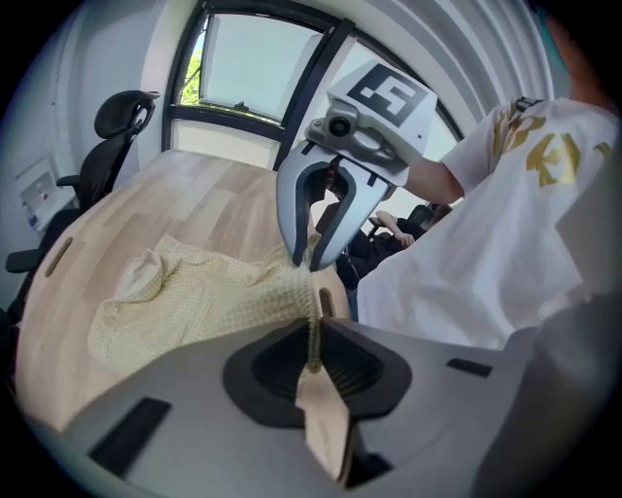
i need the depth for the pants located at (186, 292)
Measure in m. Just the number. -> 0.188
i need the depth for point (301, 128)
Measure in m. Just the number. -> 0.811
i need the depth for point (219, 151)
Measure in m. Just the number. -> 0.855
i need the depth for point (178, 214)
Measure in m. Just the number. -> 0.288
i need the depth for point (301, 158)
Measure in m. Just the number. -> 0.118
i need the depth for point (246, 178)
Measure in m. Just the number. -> 0.532
